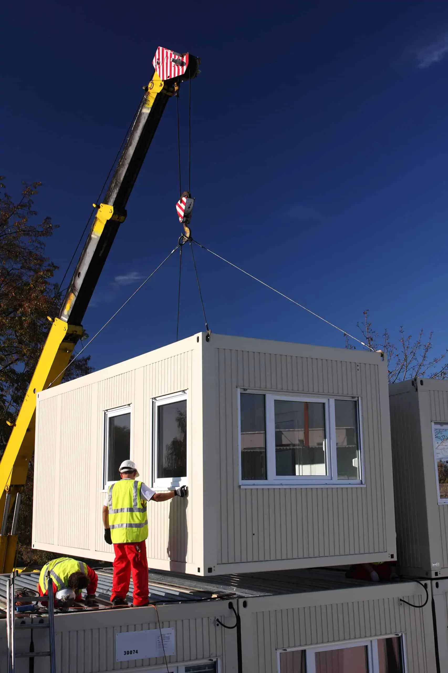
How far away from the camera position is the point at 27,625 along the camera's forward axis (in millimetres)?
7254

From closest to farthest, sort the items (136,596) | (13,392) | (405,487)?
1. (136,596)
2. (405,487)
3. (13,392)

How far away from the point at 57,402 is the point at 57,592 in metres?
4.43

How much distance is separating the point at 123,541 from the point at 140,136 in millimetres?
7259

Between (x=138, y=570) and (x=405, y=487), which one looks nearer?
(x=138, y=570)

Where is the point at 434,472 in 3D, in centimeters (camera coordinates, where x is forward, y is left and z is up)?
(1049, -317, -204)

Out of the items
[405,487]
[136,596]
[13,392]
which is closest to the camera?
[136,596]

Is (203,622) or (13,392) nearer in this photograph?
(203,622)

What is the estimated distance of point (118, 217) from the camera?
13.2m

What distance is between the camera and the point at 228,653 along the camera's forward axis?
8.33 m

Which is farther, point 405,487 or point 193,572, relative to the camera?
point 405,487

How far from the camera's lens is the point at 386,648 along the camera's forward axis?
30.9 feet

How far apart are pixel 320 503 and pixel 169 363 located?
2.78m

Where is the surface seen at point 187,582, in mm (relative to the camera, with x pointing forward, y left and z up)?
(11016, 582, -3875)

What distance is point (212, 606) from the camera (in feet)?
27.2

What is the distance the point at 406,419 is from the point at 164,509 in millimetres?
4044

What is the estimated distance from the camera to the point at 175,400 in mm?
9250

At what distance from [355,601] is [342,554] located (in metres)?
0.61

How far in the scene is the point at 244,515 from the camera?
28.8ft

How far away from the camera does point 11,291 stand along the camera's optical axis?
26.3 meters

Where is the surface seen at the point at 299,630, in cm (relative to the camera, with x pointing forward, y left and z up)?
(884, -96, -371)

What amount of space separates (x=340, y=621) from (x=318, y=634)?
39cm

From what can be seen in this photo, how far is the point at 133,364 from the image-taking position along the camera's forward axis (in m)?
10.2
